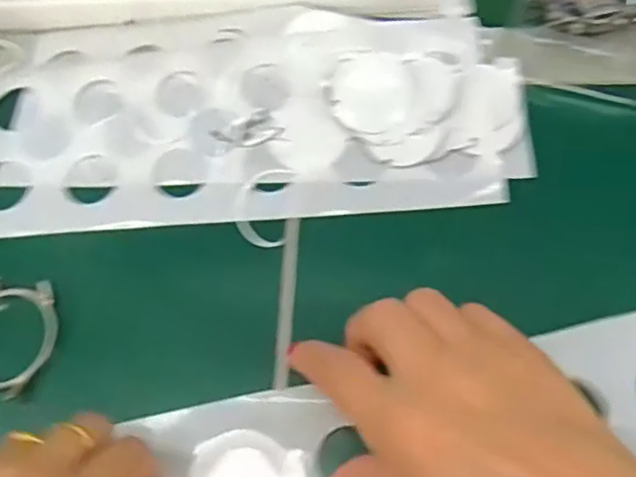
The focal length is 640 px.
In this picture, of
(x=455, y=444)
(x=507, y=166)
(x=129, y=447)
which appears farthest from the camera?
(x=507, y=166)

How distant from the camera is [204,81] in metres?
0.343

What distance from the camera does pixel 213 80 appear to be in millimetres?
343

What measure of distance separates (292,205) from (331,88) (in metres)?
0.067

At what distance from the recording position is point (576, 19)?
0.337 metres

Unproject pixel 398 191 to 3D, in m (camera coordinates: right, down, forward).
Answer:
(0.041, -0.024, 0.324)

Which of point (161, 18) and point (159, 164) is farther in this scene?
point (161, 18)

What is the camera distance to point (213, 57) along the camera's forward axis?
35.1 centimetres

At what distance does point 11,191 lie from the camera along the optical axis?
0.333m

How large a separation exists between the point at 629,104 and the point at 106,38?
0.296 meters

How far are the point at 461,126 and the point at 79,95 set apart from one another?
0.209 metres

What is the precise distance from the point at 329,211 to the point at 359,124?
0.163 ft

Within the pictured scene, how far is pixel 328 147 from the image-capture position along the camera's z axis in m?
0.331

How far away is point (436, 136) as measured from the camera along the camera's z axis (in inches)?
12.83

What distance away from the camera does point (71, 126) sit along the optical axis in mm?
346

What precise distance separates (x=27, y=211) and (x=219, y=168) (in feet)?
0.331

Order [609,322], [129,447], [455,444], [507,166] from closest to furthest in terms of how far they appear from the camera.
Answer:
[455,444] < [129,447] < [609,322] < [507,166]

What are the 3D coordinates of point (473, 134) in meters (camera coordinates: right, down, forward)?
(0.080, -0.054, 0.325)

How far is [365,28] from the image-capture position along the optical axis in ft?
1.148

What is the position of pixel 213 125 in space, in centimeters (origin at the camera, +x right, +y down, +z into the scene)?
(-5.5, -6.1, 33.6)

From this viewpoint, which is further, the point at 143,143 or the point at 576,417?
the point at 143,143

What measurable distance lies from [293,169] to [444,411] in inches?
6.22

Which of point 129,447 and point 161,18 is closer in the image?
point 129,447
